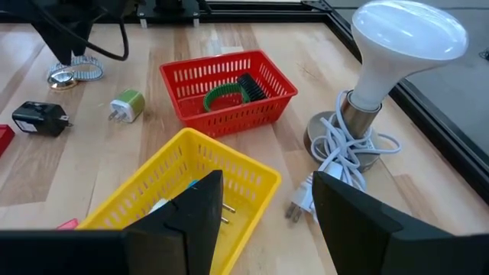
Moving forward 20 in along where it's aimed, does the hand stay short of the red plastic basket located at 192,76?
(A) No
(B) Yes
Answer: (A) No
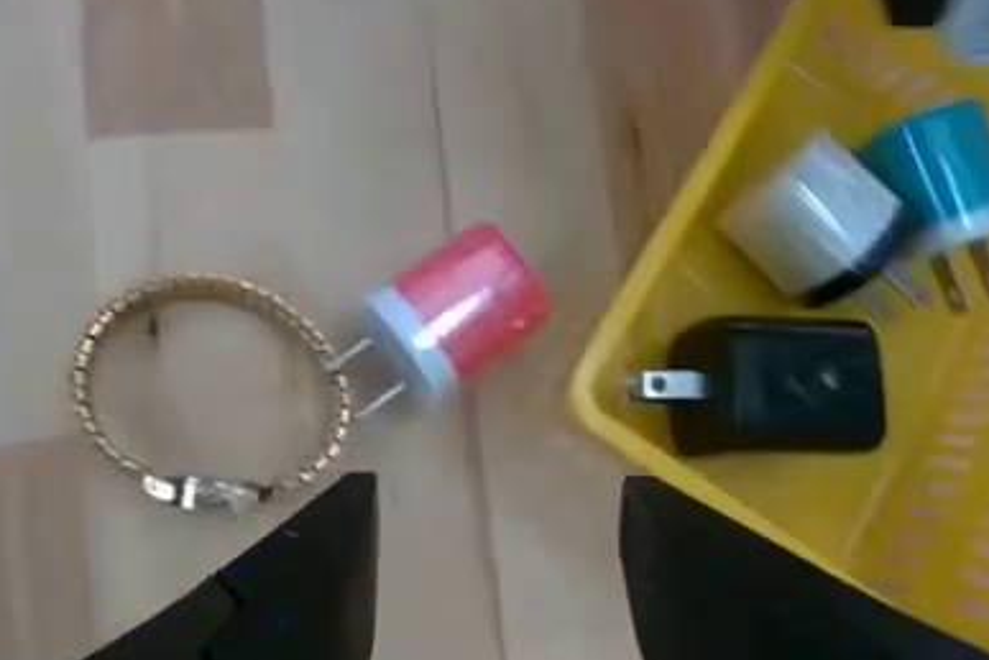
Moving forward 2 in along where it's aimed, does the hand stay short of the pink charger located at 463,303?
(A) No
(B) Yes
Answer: (B) Yes
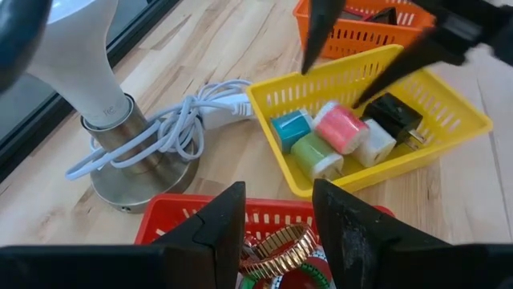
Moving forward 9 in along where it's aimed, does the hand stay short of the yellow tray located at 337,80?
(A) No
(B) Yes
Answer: (A) No
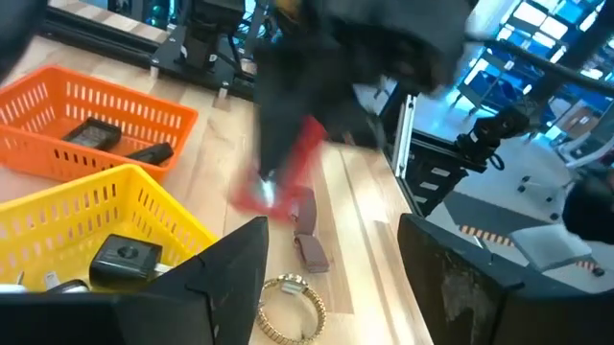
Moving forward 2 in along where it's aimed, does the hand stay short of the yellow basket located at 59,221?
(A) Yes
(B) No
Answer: (A) Yes
